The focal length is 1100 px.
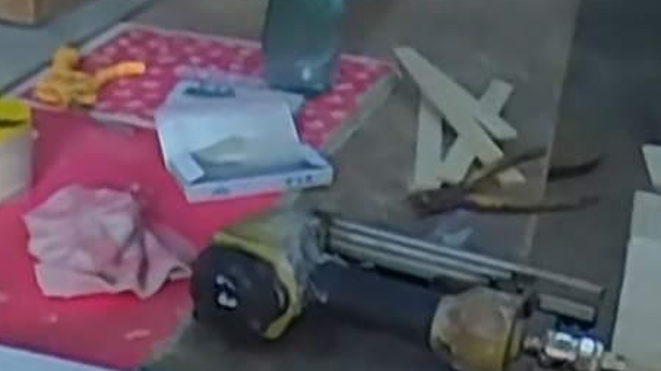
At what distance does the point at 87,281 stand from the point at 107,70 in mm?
448

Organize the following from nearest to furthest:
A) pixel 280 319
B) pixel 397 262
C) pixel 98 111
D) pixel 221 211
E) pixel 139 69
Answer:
pixel 280 319 → pixel 397 262 → pixel 221 211 → pixel 98 111 → pixel 139 69

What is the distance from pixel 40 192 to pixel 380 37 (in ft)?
2.56

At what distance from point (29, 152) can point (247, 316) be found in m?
0.30

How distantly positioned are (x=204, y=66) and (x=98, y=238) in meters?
0.46

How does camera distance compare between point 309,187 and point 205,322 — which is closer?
point 205,322

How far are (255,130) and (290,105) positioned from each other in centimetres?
7.4

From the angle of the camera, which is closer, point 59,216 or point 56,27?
point 59,216

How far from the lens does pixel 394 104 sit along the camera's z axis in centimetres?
112.2

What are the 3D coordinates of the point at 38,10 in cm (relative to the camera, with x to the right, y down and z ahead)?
(-34.9, -20.9, 129.7)

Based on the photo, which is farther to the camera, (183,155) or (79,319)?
(183,155)

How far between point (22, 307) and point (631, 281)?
0.47 meters

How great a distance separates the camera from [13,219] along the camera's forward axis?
81.1 centimetres

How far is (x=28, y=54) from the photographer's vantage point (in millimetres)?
1166

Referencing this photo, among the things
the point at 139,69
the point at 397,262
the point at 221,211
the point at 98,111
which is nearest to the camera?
the point at 397,262

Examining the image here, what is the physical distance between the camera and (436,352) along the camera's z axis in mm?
670

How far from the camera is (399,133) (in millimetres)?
1048

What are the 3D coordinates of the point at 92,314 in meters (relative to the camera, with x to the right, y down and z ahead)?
(-0.155, 0.084, 0.716)

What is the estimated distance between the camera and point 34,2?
1298 millimetres

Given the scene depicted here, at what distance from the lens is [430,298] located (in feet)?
2.27

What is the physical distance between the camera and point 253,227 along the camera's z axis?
2.255 feet

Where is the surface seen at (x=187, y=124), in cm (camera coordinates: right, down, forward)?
(-12.6, -5.3, 96.2)

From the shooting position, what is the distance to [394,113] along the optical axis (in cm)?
110.1
